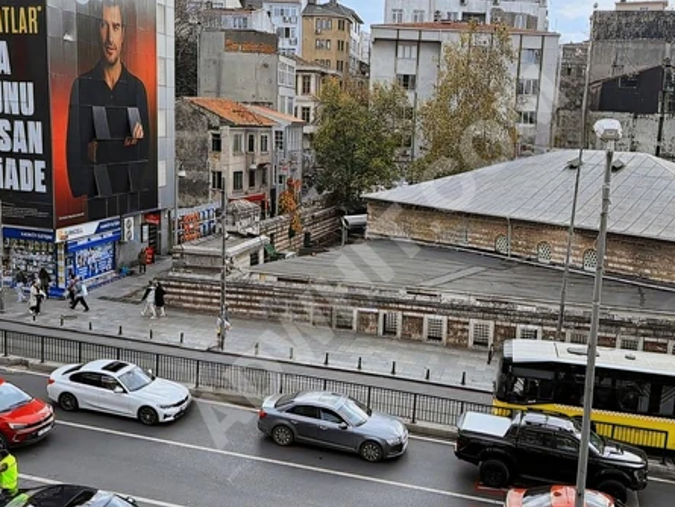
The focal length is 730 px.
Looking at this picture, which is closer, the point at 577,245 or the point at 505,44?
the point at 577,245

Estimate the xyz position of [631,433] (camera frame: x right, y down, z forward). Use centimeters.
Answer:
(760, 464, 1829)

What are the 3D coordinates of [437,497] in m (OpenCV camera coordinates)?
(2.22, 5.39, 15.94)

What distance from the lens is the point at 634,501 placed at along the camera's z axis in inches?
633

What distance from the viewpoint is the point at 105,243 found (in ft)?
121

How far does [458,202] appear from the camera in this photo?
122 ft

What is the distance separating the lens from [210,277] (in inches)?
1242

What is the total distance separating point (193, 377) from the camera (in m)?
22.3

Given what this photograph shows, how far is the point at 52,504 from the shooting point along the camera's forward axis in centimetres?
1288

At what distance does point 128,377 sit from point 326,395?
550 cm

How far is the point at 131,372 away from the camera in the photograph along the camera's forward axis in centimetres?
2013

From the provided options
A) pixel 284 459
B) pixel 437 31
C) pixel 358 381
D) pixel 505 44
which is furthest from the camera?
pixel 437 31

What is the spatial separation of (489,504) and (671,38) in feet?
202

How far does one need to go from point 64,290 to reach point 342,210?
25763 mm

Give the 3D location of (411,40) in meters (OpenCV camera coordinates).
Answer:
(6.85, -19.55, 66.48)

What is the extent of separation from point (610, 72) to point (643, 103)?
6.50m

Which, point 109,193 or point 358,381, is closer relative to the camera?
point 358,381

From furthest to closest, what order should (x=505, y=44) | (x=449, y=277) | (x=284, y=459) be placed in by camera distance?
(x=505, y=44) → (x=449, y=277) → (x=284, y=459)

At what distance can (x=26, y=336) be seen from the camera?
947 inches

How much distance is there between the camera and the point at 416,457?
58.9 feet

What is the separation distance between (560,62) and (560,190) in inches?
1584

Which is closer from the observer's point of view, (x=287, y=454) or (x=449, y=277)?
(x=287, y=454)

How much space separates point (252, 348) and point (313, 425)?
30.9 feet
